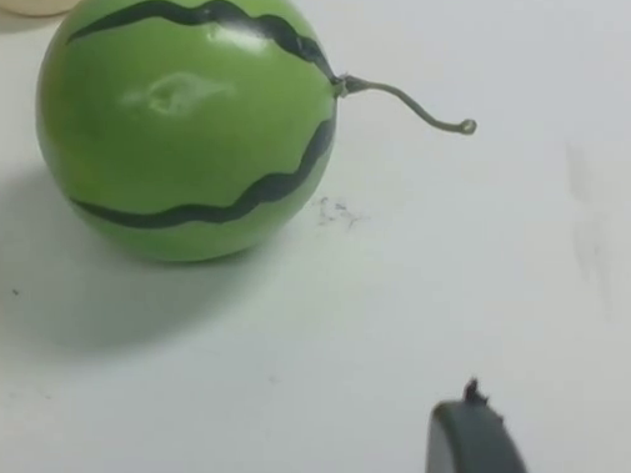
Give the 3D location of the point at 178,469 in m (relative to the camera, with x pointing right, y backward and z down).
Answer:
(-0.031, -0.258, 0.053)

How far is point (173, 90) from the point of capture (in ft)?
0.822

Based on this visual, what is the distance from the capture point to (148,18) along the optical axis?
25.5 centimetres

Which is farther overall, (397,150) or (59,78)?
(397,150)

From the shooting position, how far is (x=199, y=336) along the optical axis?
28.6cm

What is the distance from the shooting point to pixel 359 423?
0.878 ft

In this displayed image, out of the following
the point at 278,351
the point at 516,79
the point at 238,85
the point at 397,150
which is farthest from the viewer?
the point at 516,79

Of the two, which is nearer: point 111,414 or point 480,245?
point 111,414

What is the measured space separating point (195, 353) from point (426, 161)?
9.4 cm

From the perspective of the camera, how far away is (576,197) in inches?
12.64

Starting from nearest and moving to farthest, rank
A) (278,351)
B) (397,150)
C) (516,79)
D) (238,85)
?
(238,85), (278,351), (397,150), (516,79)

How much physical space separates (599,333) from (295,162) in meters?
0.084

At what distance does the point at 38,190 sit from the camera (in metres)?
0.325

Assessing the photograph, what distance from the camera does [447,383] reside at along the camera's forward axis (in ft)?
0.905

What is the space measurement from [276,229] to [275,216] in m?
0.012

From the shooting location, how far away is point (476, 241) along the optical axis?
1.014 feet

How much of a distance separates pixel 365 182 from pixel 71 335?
0.312 feet

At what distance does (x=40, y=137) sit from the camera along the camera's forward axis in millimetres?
272

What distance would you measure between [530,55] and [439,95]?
0.035 m

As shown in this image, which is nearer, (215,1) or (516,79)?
(215,1)

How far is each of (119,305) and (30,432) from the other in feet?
0.143

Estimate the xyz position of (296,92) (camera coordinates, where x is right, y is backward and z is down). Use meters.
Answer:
(-0.004, -0.264, -0.033)

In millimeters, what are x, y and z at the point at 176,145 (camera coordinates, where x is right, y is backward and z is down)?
(-31, -253, -21)
